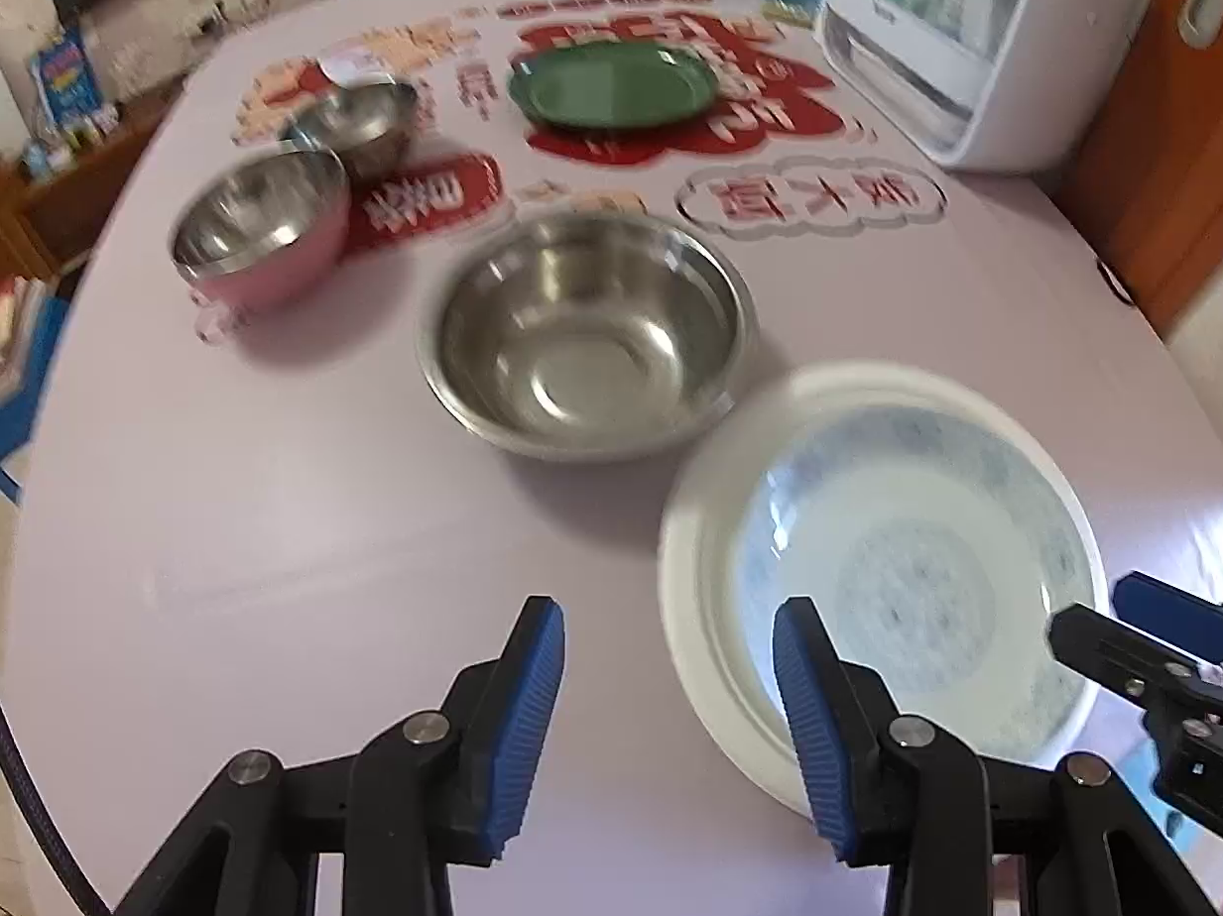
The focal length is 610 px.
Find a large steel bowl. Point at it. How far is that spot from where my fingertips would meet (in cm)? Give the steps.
Where the fingertips would meet: at (661, 622), depth ≈ 13.1 cm
Large steel bowl: at (578, 336), depth ≈ 32.2 cm
Ahead = object depth − fingertip depth = 32.2 − 13.1 = 19.1 cm
Right of the fingertips ≈ -4.5 cm
Down from the fingertips ≈ -10.3 cm
Total distance = √(ahead² + right² + down²) = √(19.1² + (-4.5)² + (-10.3)²) = 22.2 cm
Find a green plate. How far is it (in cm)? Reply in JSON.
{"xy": [606, 81], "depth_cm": 45.6}
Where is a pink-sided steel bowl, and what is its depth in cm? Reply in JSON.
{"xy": [259, 238], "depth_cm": 31.0}
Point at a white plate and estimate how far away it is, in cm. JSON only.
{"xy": [882, 493], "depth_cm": 28.9}
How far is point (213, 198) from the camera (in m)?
0.289
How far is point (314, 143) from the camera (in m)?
0.353
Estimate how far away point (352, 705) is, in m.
0.224
